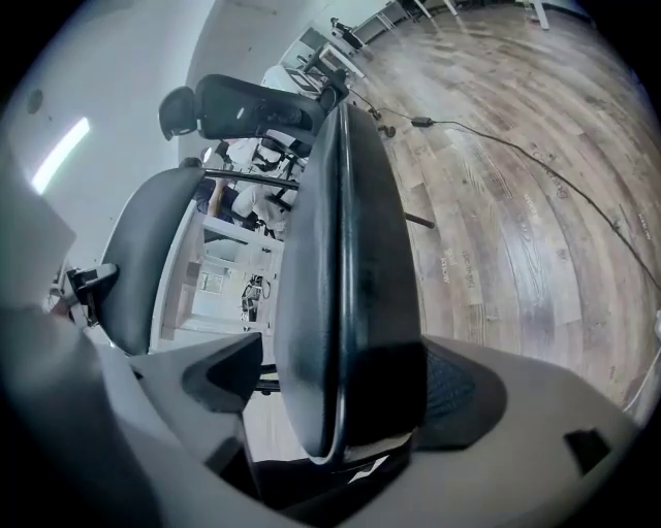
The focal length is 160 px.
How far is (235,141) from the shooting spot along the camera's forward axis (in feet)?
5.006

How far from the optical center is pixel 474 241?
40.7 cm

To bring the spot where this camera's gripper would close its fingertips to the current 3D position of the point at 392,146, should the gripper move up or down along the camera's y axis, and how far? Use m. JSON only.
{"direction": "up", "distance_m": 0.744}

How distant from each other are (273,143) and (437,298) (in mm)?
2039

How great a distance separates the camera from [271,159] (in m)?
1.655

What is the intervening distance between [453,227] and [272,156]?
6.535 ft

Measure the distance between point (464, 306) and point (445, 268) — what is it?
142 mm

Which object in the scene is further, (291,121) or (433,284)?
(291,121)

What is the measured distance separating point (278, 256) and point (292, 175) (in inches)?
49.77

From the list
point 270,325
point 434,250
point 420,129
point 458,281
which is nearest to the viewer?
point 458,281

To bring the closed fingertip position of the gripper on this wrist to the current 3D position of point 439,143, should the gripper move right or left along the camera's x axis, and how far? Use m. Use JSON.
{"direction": "right", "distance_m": 0.525}

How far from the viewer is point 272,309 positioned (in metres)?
1.461

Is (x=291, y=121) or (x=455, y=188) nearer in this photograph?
(x=455, y=188)

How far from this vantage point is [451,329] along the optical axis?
403 mm

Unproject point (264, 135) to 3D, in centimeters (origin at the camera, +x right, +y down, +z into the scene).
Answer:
(-38.0, -72.0, 70.6)

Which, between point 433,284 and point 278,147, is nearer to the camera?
point 433,284

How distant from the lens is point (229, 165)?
1734 millimetres

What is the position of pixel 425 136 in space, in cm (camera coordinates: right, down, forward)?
(49.4, -66.1, 61.6)

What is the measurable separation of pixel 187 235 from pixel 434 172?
1.095 meters

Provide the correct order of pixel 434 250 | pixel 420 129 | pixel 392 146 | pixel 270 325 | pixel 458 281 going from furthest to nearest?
1. pixel 270 325
2. pixel 392 146
3. pixel 420 129
4. pixel 434 250
5. pixel 458 281

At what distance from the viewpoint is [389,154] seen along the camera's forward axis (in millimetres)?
786

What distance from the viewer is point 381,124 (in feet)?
2.955

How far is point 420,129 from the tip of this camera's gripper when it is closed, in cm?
108.1

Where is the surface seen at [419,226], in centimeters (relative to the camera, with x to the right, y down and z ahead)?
(36.1, -14.3, 57.8)

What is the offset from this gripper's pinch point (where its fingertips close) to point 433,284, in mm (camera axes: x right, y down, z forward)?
(366, 27, 383)

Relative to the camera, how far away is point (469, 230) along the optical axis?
426 millimetres

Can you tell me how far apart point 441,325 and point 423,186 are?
571 millimetres
